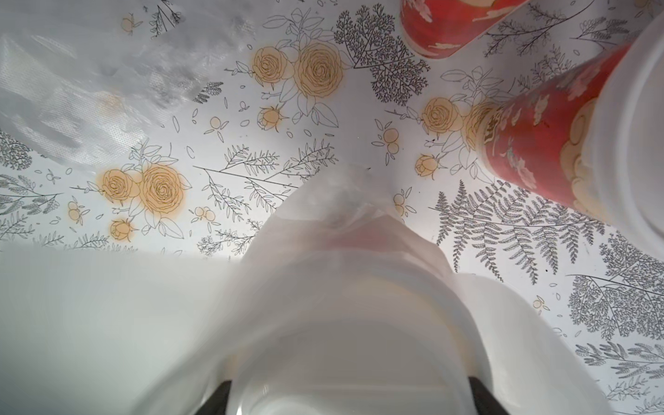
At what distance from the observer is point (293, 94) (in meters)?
0.27

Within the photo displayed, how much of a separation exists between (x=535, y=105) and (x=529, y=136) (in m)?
0.02

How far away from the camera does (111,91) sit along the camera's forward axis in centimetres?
28.0

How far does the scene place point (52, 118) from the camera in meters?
0.29

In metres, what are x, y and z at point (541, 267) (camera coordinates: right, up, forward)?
(0.192, -0.051, 0.273)

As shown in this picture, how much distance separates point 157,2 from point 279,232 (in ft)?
0.66

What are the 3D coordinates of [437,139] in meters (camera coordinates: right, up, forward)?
(0.091, 0.054, 0.263)

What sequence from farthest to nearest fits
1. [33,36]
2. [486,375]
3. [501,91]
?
[33,36] > [501,91] > [486,375]

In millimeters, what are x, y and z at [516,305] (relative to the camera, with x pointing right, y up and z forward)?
(173, -86, 281)

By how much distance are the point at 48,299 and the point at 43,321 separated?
25 mm

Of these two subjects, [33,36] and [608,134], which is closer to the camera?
[608,134]

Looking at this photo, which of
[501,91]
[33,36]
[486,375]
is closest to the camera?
[486,375]

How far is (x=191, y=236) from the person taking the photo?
0.974 feet

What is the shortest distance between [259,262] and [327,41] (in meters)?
0.19

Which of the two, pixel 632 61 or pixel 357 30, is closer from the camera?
pixel 632 61

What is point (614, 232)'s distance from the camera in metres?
0.26

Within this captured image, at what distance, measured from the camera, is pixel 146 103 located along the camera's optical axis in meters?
0.28

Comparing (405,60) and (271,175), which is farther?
(271,175)

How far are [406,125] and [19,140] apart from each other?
344 millimetres

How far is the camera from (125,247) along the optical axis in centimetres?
30.4

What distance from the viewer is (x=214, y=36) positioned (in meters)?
0.27

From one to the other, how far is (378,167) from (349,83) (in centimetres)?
6.9

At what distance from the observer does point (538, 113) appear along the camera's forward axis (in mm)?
158
